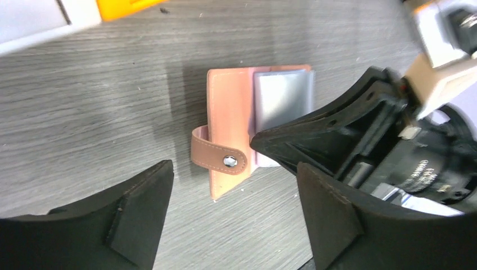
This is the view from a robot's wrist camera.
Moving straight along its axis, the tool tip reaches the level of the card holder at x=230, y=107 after 7 centimeters.
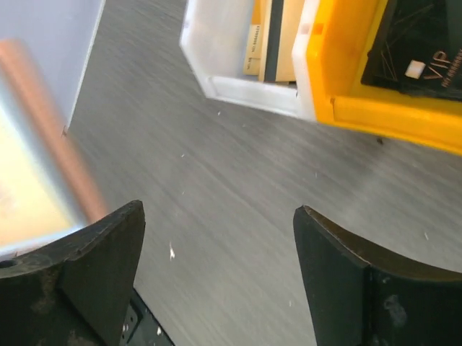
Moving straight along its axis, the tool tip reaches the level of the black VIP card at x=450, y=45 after 12 centimeters.
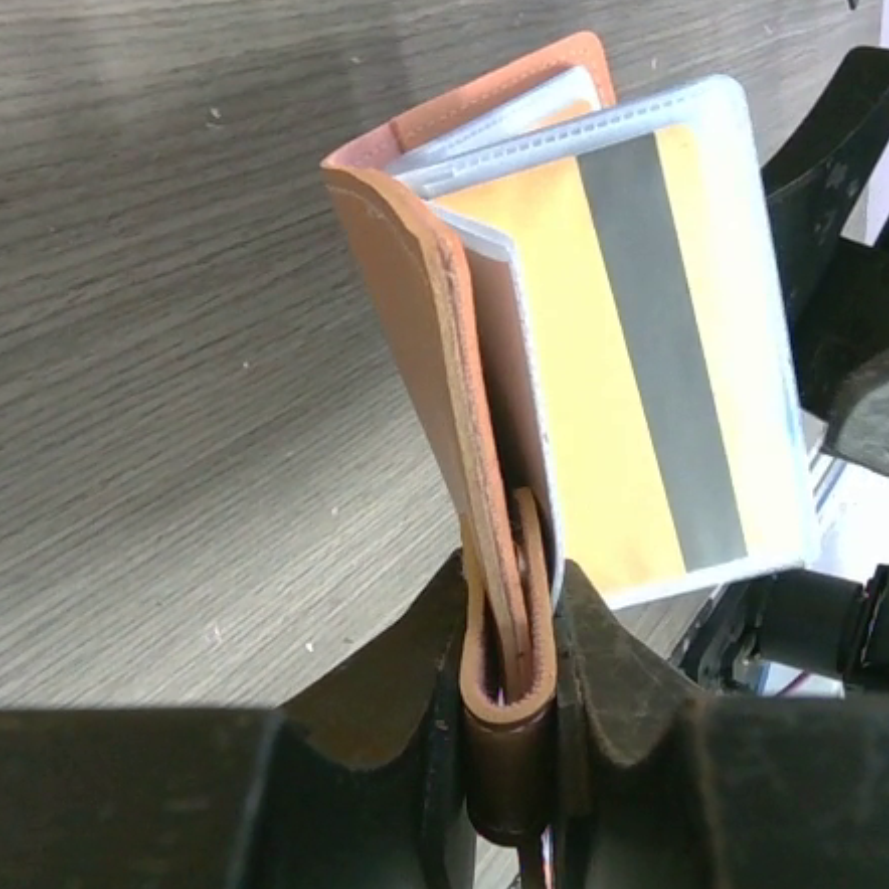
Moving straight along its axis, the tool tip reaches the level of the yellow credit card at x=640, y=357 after 4 centimeters.
